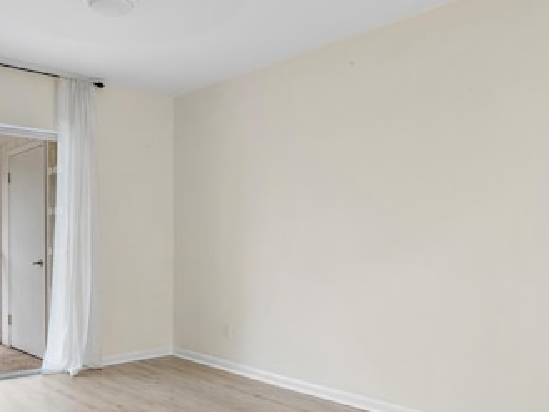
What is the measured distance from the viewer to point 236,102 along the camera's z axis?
493cm

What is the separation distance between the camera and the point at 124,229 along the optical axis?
16.6 ft

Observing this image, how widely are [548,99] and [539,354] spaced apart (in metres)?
1.38

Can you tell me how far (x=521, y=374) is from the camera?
10.3ft

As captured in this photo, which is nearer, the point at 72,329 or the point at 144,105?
the point at 72,329

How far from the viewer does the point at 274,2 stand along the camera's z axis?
343 cm

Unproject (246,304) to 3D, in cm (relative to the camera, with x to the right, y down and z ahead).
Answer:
(-26, 87, 469)

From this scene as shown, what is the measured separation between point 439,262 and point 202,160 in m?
2.53

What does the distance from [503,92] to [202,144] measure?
2.72m

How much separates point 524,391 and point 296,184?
212 centimetres

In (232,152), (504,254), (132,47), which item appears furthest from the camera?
(232,152)

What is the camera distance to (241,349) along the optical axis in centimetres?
469

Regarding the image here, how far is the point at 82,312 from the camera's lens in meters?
4.57

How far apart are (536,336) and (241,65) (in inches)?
117

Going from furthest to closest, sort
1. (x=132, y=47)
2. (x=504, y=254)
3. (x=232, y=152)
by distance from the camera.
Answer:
(x=232, y=152) > (x=132, y=47) > (x=504, y=254)

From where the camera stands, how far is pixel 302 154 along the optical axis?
4360 millimetres

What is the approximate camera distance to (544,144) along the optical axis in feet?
10.4

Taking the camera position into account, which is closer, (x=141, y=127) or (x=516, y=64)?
(x=516, y=64)

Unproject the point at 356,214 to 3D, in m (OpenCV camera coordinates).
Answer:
(0.56, 0.07, 3.97)

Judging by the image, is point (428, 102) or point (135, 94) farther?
point (135, 94)

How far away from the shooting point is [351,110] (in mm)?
4066

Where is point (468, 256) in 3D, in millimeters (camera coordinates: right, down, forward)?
(1140, 314, 3416)

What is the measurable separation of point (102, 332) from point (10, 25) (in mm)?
2727
